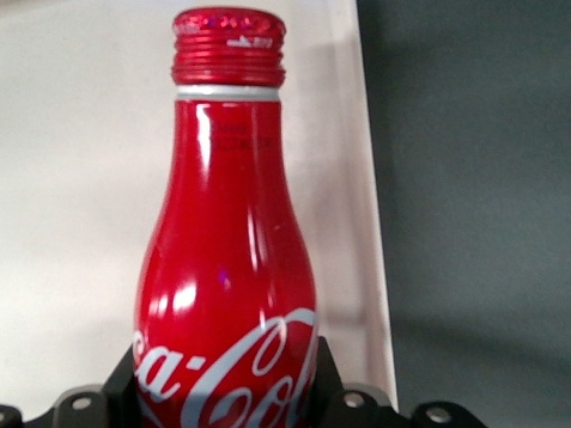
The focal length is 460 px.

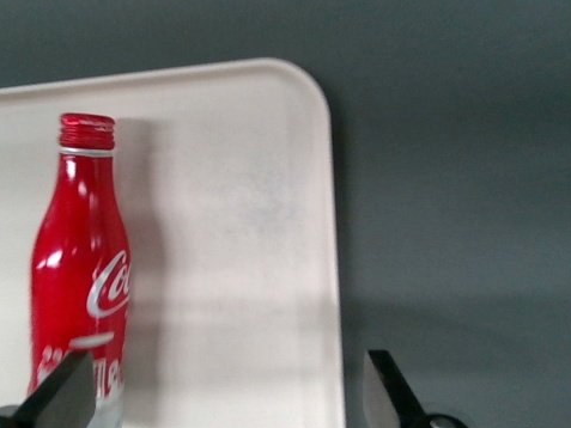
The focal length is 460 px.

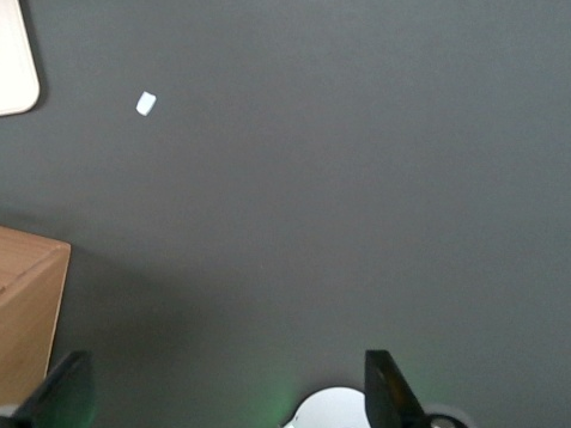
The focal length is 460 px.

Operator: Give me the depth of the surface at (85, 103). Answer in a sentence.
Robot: Looking through the camera, the surface at (85, 103) is about 24.6 inches away.
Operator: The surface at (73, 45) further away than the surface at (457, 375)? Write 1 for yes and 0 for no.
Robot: 0
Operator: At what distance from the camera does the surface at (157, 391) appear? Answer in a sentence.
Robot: The surface at (157, 391) lies at roughly 29.2 inches from the camera.
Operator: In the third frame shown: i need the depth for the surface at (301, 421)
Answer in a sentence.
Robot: The range from the camera to the surface at (301, 421) is 29.7 inches.
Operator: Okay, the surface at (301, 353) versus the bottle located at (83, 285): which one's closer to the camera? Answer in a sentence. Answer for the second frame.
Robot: The surface at (301, 353) and the bottle located at (83, 285) differ in depth, and the closer of them is the bottle located at (83, 285).
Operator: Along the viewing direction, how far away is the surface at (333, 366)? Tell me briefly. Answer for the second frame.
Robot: The surface at (333, 366) sits 11.1 inches from the camera.
